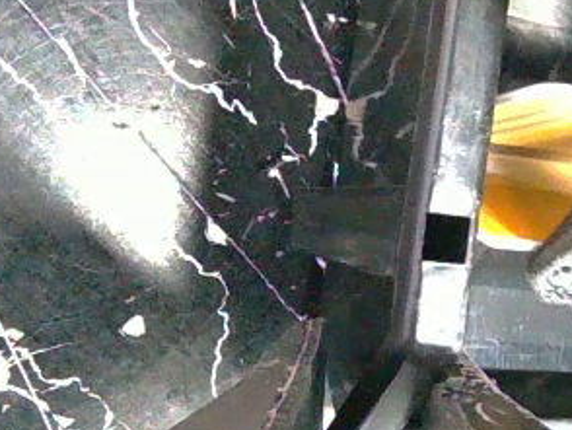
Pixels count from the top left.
(1) Hey, which is nearer the camera, the surface at (x=288, y=123) or the surface at (x=567, y=100)?
(A) the surface at (x=288, y=123)
(B) the surface at (x=567, y=100)
Solution: B
(2) Where along the depth axis is the surface at (x=263, y=32), counting from the camera?
(A) 0.083 meters
(B) 0.175 meters
Solution: B
(3) What's the 3D distance the surface at (x=263, y=32) to the surface at (x=288, y=123)?
Solution: 0.021 meters
(4) Tell me the distance from the camera to the surface at (x=561, y=322).
(A) 0.276 meters
(B) 0.185 meters
Solution: B
(5) I'm trying to tell which is farther from the camera, the surface at (x=314, y=322) or the surface at (x=269, y=380).
(A) the surface at (x=269, y=380)
(B) the surface at (x=314, y=322)
Solution: B
(6) How far away does the surface at (x=292, y=162) sit from the point where this was shot?
(A) 0.817 meters
(B) 0.180 meters
(C) 0.383 meters
(D) 0.084 meters
Solution: B
(7) how far apart the surface at (x=292, y=162) and the surface at (x=269, y=380)
(A) 0.078 meters
(B) 0.050 meters
Solution: A
